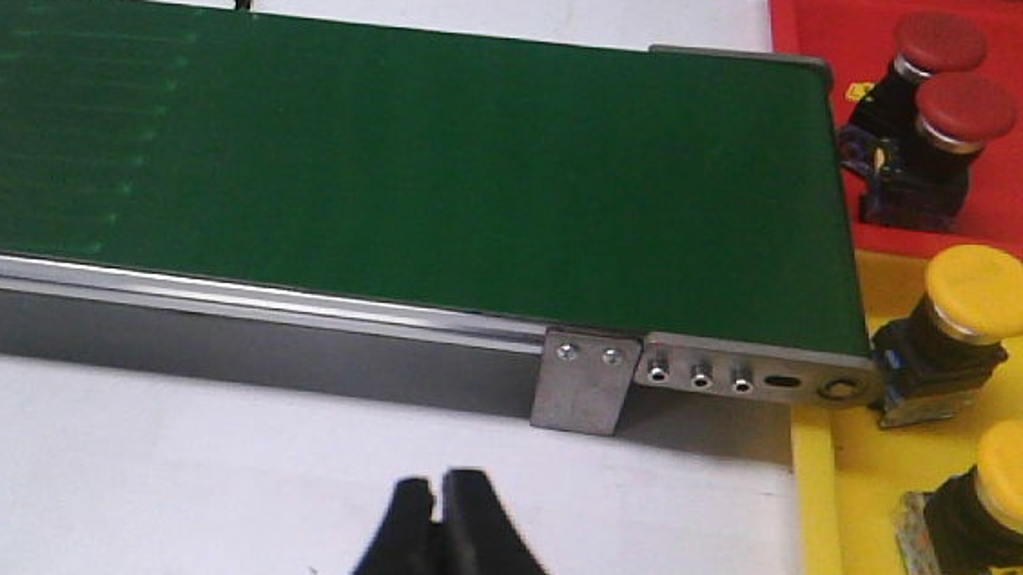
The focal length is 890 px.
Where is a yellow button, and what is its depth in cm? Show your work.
Position in the image: (973, 280)
Opposite edges: (974, 245), (974, 341)
Apparent span = 341 - 245 = 96 px
Real span ~ 3.4 cm
Distance from the camera = focal length * real span / apparent span = 890 * 3.4 / 96 = 31.5 cm
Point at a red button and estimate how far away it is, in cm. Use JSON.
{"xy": [936, 40], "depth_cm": 37.5}
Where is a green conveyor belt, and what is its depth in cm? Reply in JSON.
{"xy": [637, 193], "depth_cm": 33.6}
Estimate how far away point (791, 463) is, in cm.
34.8
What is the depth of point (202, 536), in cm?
32.9
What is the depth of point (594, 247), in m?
0.320
